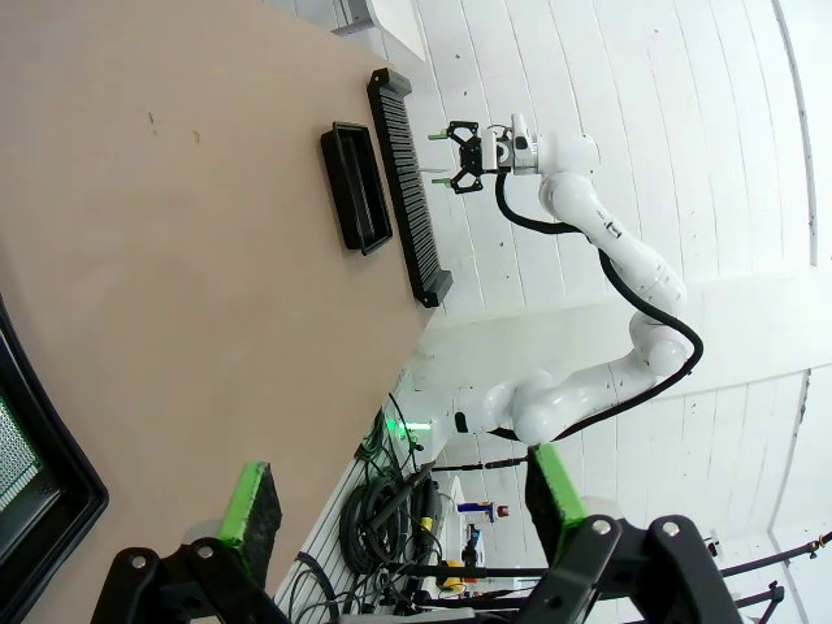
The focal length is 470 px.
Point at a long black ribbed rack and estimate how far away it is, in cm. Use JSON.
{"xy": [388, 87], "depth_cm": 83.4}
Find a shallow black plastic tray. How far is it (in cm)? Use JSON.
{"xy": [336, 142], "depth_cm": 58.9}
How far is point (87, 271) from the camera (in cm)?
24.6
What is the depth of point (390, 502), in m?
0.922
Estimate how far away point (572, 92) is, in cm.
177.8
